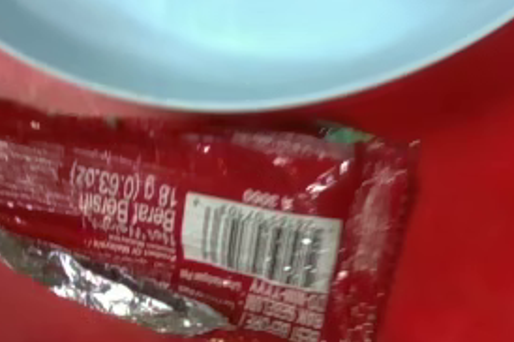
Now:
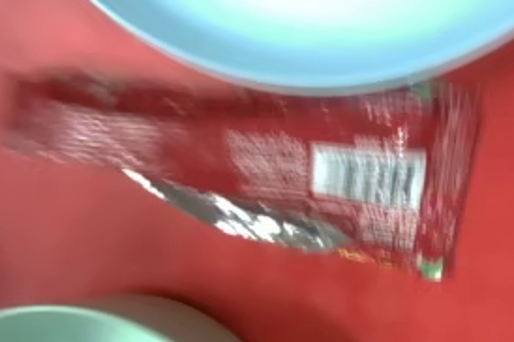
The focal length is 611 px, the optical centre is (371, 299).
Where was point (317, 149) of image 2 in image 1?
[192, 199]
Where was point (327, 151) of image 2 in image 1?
[205, 202]
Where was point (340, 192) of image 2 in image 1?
[220, 260]
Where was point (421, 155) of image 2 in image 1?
[333, 221]
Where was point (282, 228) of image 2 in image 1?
[137, 301]
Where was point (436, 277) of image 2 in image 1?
out of view
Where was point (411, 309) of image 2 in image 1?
out of view
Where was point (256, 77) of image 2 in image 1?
[110, 91]
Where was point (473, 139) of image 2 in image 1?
[405, 206]
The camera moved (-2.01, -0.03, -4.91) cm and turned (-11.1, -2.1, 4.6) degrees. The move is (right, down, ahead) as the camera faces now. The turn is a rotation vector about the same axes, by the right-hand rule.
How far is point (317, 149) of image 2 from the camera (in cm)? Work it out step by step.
Match in image 1: (192, 199)
Lens distortion: small
With the camera's turn undone = (192, 199) rotated by (11.1, 2.1, -4.6) degrees = (195, 89)
Parallax in x = 195 - 317 = -122 px
Pixels from centre = 195 - 371 = -176 px
Depth = (focal length * move right - pixels from centre * move ahead) / parallax = (611 * (-2.01) - (-176) * (-4.91)) / (-122) = (-1228.11 - 864.16) / (-122) = -2092.27 / (-122) = 17.1 cm
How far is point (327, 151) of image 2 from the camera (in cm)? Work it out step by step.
Match in image 1: (205, 202)
Lens distortion: small
With the camera's turn undone = (205, 202) rotated by (11.1, 2.1, -4.6) degrees = (209, 91)
Parallax in x = 209 - 327 = -118 px
Pixels from centre = 209 - 371 = -162 px
Depth = (focal length * move right - pixels from centre * move ahead) / parallax = (611 * (-2.01) - (-162) * (-4.91)) / (-118) = (-1228.11 - 795.42) / (-118) = -2023.53 / (-118) = 17.1 cm
